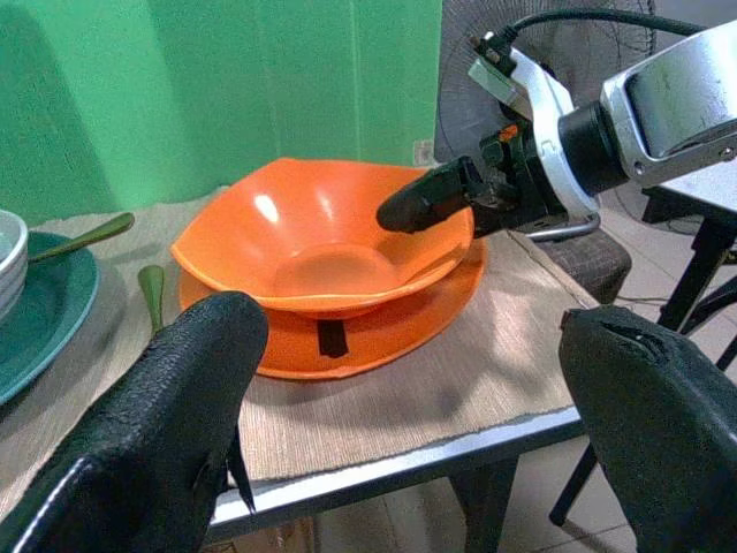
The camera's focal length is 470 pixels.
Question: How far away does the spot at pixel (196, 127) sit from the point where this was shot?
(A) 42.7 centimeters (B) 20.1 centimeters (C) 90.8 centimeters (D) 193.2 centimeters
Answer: A

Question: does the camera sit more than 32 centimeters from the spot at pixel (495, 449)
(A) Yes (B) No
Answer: B

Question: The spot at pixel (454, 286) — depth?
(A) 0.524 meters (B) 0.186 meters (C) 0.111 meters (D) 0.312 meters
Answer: D

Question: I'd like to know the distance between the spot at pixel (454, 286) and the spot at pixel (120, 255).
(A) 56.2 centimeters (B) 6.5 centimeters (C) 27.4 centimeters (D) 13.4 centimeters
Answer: C

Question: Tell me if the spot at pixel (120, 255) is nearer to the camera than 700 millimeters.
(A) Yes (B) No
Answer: A

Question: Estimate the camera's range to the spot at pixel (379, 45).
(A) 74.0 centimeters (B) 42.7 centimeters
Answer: B

